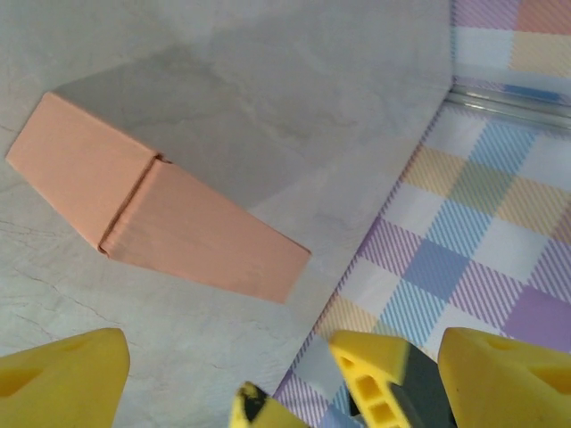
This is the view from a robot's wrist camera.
Q: Depth comparison between point (x=503, y=267) and point (x=88, y=44): which is farther?
A: point (x=503, y=267)
Q: Which sits closer to the camera, point (x=92, y=302) or point (x=158, y=407), in this frame?
A: point (x=92, y=302)
Q: depth from camera for point (x=506, y=150)
Use centimetres. Digits only.
A: 65.2
